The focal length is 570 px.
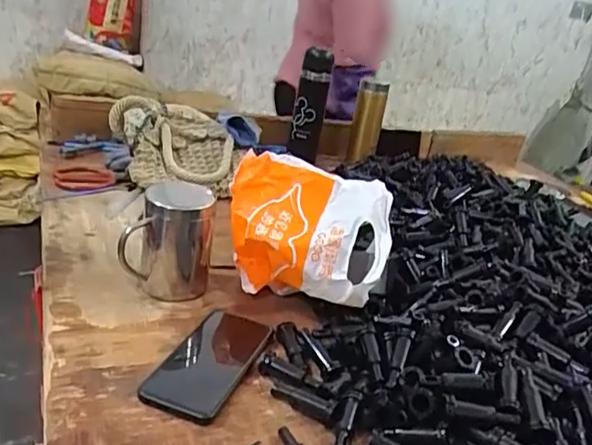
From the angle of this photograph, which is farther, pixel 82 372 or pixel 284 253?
pixel 284 253

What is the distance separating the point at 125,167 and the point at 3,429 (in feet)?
2.563

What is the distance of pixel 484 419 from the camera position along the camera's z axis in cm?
49.5

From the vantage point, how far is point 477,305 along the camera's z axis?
63.6cm

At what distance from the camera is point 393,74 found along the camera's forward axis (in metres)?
2.780

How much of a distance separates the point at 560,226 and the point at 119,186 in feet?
2.277

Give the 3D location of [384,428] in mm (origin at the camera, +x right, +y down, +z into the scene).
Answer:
(78, 180, 500)

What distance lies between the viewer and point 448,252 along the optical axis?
2.469 feet

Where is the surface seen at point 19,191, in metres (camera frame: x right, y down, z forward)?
(-0.979, -0.110, 2.062)

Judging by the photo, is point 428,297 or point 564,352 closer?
point 564,352

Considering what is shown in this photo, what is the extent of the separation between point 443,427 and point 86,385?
31.5cm

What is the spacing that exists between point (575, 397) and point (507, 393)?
0.234 ft

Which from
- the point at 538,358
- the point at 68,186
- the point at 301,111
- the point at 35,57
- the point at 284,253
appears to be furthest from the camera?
the point at 35,57

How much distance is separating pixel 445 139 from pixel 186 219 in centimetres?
87.2

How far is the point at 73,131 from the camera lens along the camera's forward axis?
42.75 inches

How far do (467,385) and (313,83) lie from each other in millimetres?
722

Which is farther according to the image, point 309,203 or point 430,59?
point 430,59

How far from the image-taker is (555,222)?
2.913 feet

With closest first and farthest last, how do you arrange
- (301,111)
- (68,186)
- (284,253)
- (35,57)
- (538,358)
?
(538,358) < (284,253) < (68,186) < (301,111) < (35,57)

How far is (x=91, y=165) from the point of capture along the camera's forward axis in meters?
0.992

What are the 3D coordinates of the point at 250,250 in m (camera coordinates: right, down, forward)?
(-0.052, 0.032, 0.658)

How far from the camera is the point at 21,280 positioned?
189.1cm

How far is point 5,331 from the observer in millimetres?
1664
